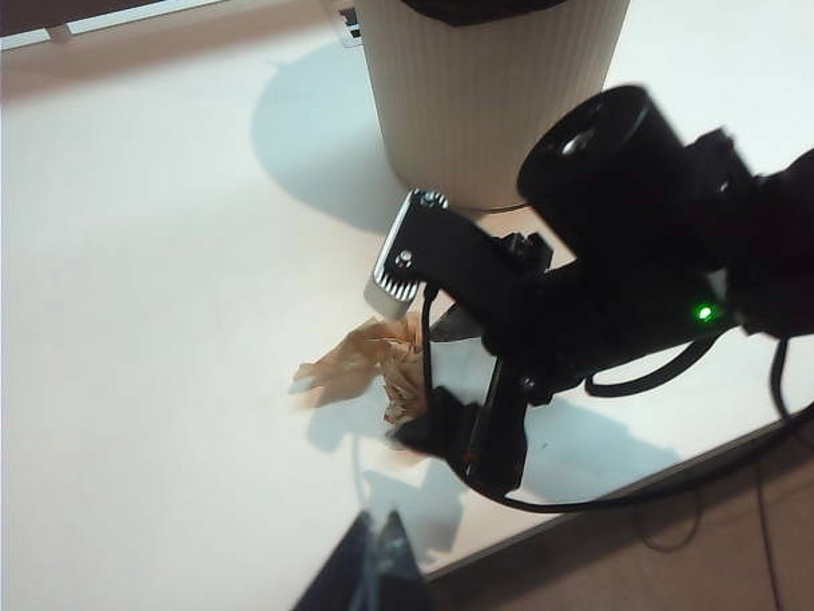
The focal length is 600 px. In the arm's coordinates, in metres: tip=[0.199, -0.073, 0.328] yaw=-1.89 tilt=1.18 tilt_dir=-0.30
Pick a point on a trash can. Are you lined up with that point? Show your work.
Trash can: at (479, 56)
Where the gripper would land if lowered straight down: below the image
Gap right in the image ≈ 0.027 m
Gap up in the image ≈ 0.340 m
Image right, in the arm's axes = (cos(yaw), sin(yaw)) = (cos(-1.89), sin(-1.89)) = (-0.314, -0.949)
Image up, in the arm's axes = (-sin(yaw), cos(yaw)) = (0.949, -0.314)
Move = gap right * image right + gap up * image up = 0.027 * (-0.314, -0.949) + 0.340 * (0.949, -0.314) = (0.314, -0.132) m
New position = tip + move = (0.199, -0.073) + (0.314, -0.132) = (0.513, -0.205) m
Distance to move = sqrt(0.314^2 + (-0.132)^2) = 0.341 m
Lined up (within 0.02 m)? 0.341 >= 0.02, so no
